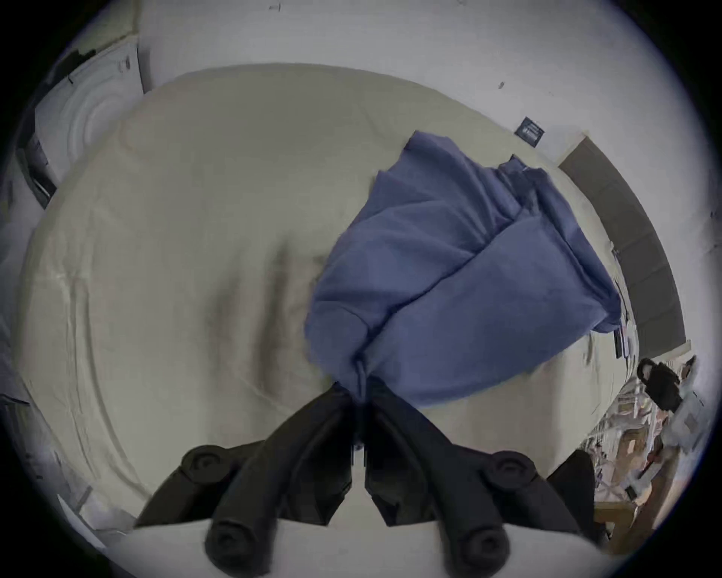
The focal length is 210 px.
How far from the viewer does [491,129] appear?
0.511m

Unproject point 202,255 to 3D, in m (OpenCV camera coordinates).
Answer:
(-0.123, -0.027, 0.134)

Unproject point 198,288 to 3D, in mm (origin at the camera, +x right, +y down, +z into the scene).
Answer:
(-118, -1, 126)

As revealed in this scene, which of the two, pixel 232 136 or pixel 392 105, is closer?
pixel 232 136

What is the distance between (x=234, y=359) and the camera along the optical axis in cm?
11.8

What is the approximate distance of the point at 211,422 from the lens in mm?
98

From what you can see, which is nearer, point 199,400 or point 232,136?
point 199,400

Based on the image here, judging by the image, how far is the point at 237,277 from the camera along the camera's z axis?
0.137 m

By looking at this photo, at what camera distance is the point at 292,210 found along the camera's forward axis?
167 millimetres

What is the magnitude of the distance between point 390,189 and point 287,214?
0.322 ft

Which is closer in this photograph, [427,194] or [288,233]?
[288,233]

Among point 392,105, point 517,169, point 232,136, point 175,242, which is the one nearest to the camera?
point 175,242

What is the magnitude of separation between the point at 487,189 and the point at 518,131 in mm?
1078

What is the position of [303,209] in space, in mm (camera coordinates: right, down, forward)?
(-49, -68, 170)

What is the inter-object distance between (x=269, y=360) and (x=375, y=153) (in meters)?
0.247

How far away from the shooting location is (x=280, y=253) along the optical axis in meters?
0.151

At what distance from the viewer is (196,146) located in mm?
172

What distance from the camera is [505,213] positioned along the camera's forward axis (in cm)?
21.9

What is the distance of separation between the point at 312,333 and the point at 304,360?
19 mm

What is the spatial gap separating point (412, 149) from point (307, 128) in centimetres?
13.7

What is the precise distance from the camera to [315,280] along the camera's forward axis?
15.1cm

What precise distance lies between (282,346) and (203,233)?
0.376ft

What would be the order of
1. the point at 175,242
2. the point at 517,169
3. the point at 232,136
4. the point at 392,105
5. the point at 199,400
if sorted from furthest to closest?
the point at 392,105, the point at 517,169, the point at 232,136, the point at 175,242, the point at 199,400
